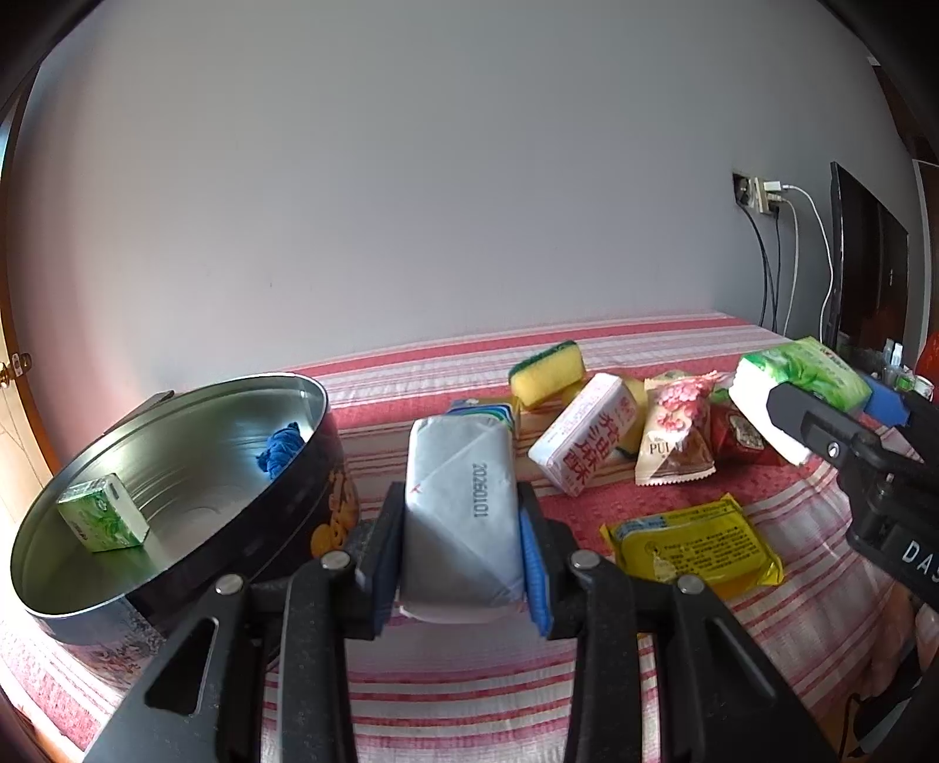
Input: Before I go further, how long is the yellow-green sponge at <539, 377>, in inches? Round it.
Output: About 2 inches.
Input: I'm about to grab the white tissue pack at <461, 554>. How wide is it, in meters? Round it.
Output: About 0.03 meters.
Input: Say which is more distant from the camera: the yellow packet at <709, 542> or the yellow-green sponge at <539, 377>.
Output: The yellow-green sponge.
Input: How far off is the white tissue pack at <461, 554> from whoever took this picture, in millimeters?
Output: About 93 millimeters.
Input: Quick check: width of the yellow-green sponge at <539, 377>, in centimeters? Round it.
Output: About 3 centimeters.
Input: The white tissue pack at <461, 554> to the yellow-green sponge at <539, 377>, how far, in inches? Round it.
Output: About 7 inches.
